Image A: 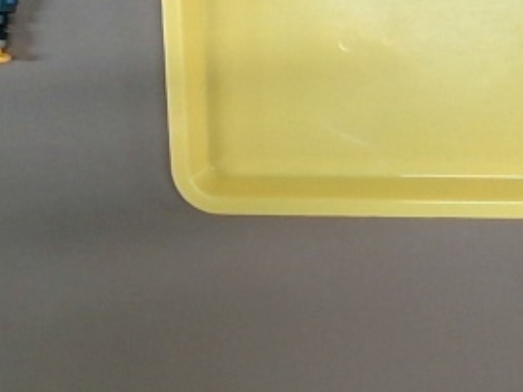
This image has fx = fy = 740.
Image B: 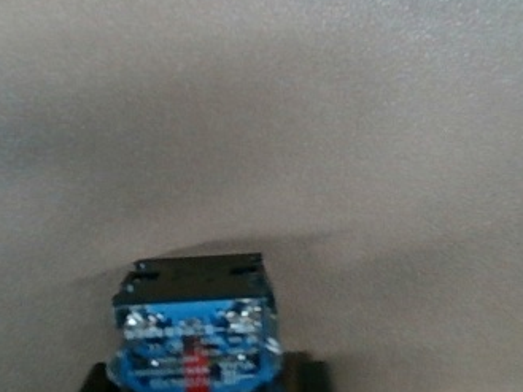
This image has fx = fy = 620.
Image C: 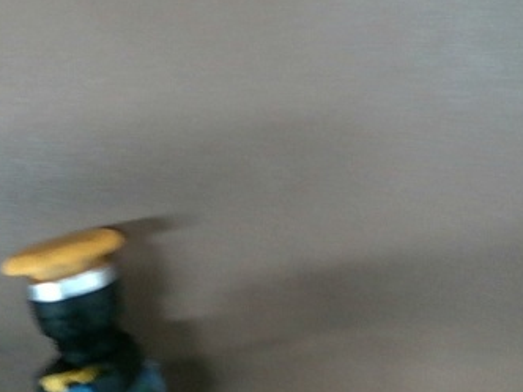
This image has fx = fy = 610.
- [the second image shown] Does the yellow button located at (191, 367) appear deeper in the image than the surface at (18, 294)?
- no
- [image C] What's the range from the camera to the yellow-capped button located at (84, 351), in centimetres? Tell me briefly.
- Roughly 19.1 centimeters.
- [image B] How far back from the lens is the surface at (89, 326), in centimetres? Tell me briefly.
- About 15.6 centimeters from the camera.
